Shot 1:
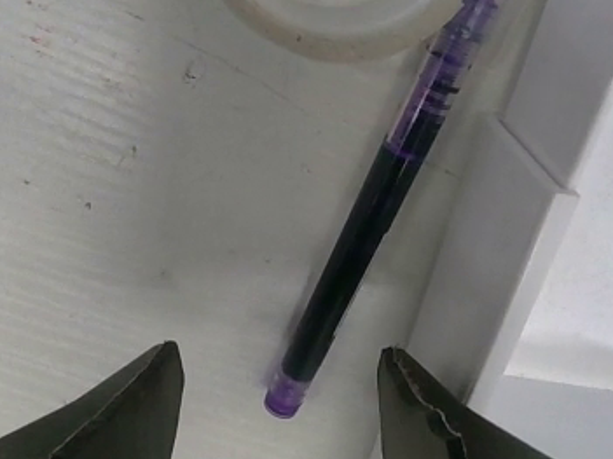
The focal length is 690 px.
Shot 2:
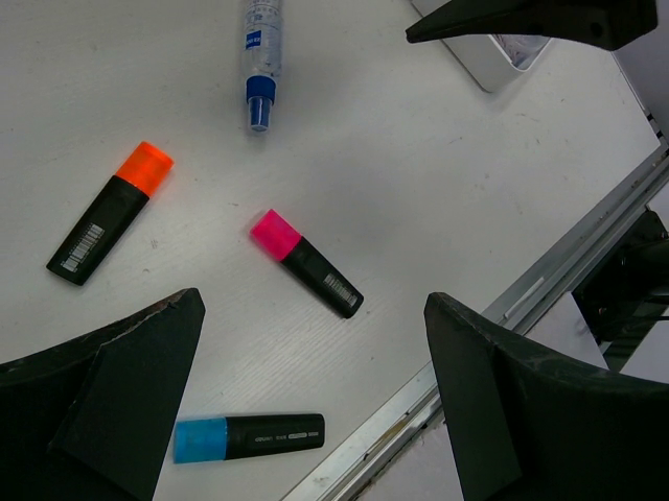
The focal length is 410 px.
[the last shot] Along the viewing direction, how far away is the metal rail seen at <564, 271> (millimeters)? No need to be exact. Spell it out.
Four hundred forty-eight millimetres.

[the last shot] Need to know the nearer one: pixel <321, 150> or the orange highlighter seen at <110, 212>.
The orange highlighter seen at <110, 212>.

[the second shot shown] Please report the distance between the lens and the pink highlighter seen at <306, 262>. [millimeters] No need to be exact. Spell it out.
Three hundred fourteen millimetres.

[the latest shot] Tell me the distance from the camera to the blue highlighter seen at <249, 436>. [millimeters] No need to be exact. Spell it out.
Two hundred seventy-six millimetres.

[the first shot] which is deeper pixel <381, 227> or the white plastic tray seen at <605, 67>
Pixel <381, 227>.

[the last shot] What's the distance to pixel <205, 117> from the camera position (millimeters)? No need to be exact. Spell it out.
Three hundred eighteen millimetres.

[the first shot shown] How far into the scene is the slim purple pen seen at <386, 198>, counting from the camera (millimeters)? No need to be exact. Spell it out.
One hundred fifty-three millimetres.

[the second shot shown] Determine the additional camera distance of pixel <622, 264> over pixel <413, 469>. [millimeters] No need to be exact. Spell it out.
One hundred forty-one millimetres.

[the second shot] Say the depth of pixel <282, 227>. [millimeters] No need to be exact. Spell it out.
Three hundred ten millimetres.

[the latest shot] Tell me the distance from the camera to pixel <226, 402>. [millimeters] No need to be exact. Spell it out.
Two hundred eighty-eight millimetres.

